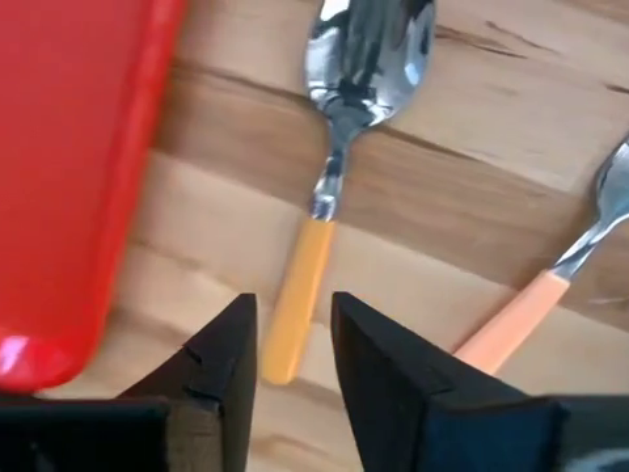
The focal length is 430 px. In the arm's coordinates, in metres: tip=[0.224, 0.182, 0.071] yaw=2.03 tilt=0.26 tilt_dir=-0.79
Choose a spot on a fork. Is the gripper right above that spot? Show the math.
Fork: pixel (544, 289)
Spot straight below the gripper: (328, 198)
Gap right in the image ≈ 0.095 m
Gap up in the image ≈ -0.035 m
Image right, in the arm's axes = (cos(yaw), sin(yaw)) = (cos(2.03), sin(2.03)) = (-0.443, 0.896)
Image up, in the arm's axes = (-sin(yaw), cos(yaw)) = (-0.896, -0.443)
Move = gap right × image right + gap up × image up = 0.095 × (-0.443, 0.896) + (-0.035) × (-0.896, -0.443) = (-0.011, 0.101) m
Goal = tip + move = (0.224, 0.182) + (-0.011, 0.101) = (0.213, 0.283) m
Distance to move = √((-0.011)² + 0.101²) = 0.102 m
Lined up (within 0.02 m)? 0.102 ≥ 0.02, so no
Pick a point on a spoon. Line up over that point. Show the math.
Spoon: pixel (319, 249)
Spot straight below the gripper: (328, 198)
Gap right in the image ≈ -0.003 m
Gap up in the image ≈ -0.026 m
Image right, in the arm's axes = (cos(yaw), sin(yaw)) = (cos(2.03), sin(2.03)) = (-0.443, 0.896)
Image up, in the arm's axes = (-sin(yaw), cos(yaw)) = (-0.896, -0.443)
Move = gap right × image right + gap up × image up = -0.003 × (-0.443, 0.896) + (-0.026) × (-0.896, -0.443) = (0.025, 0.009) m
Goal = tip + move = (0.224, 0.182) + (0.025, 0.009) = (0.249, 0.191) m
Distance to move = √(0.025² + 0.009²) = 0.027 m
Already lined up (within 0.02 m)? 0.027 ≥ 0.02, so no
